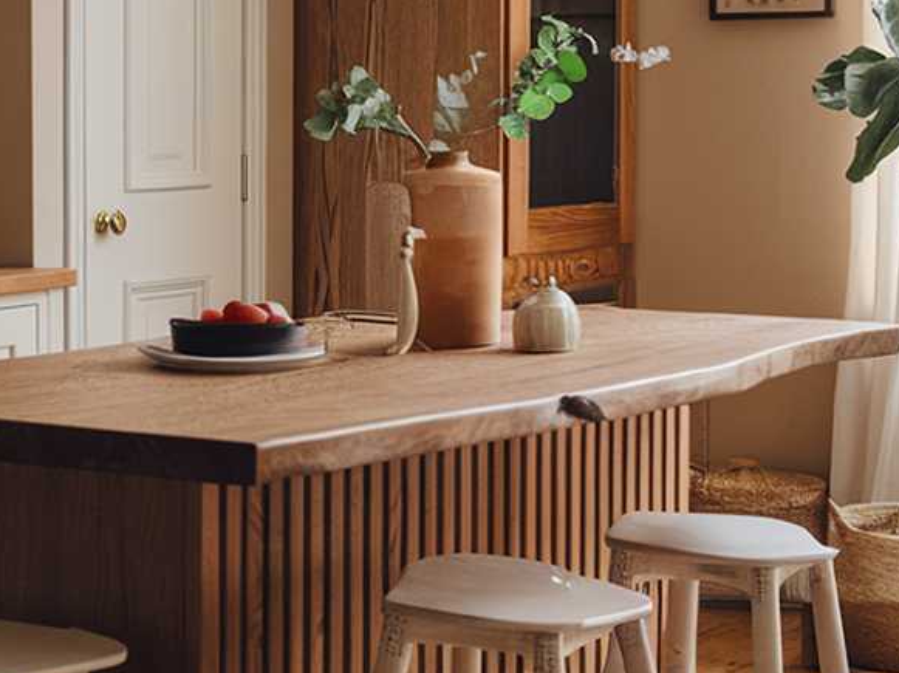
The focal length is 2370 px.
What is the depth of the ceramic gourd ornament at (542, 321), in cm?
343.4
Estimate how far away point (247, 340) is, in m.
3.22
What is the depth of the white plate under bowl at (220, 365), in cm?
319.5
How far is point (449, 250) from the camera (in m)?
3.53
